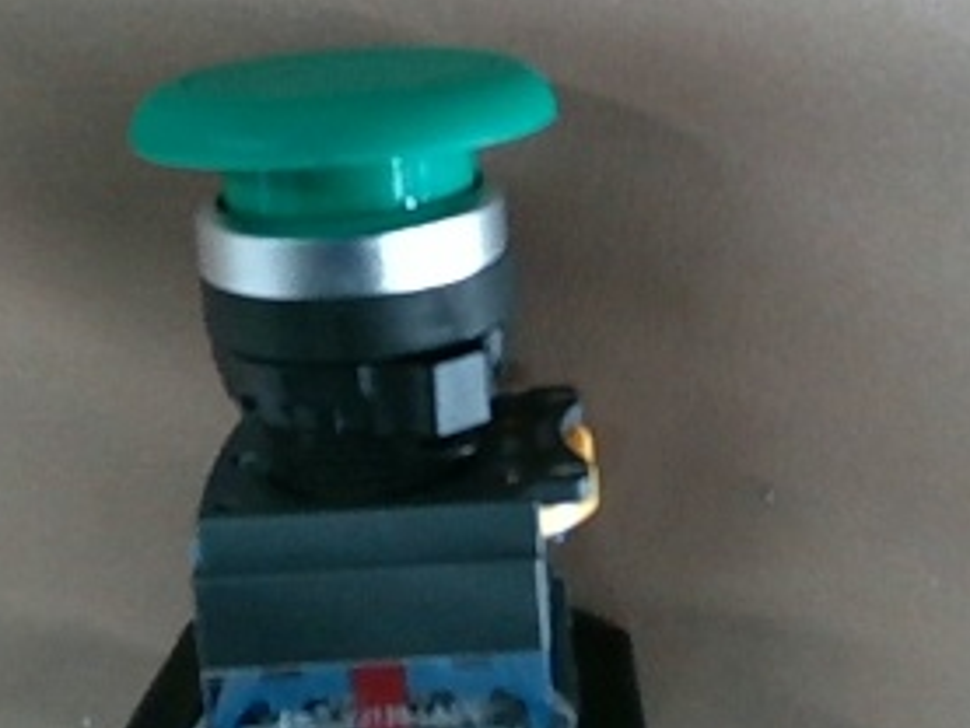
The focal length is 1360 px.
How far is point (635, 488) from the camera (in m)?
0.149
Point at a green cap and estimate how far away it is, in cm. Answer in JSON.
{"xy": [327, 141], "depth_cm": 11.3}
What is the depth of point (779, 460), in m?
0.147
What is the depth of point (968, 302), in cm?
14.2
